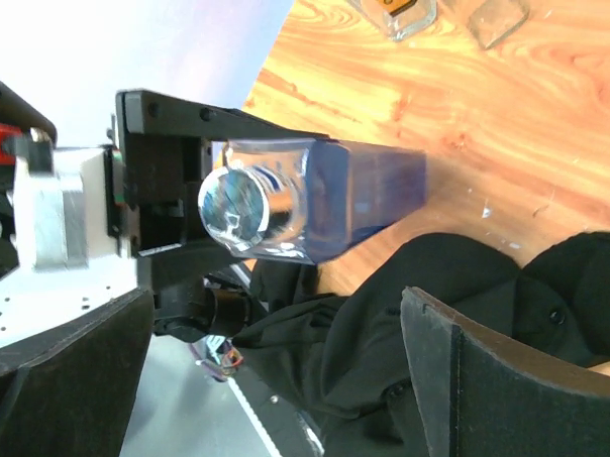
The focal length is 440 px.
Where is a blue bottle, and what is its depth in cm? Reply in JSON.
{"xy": [299, 197], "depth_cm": 18.8}
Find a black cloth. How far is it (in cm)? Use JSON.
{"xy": [323, 348], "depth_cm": 43.6}
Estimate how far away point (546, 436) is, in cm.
6.4
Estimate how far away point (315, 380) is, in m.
0.44
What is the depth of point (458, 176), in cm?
42.7
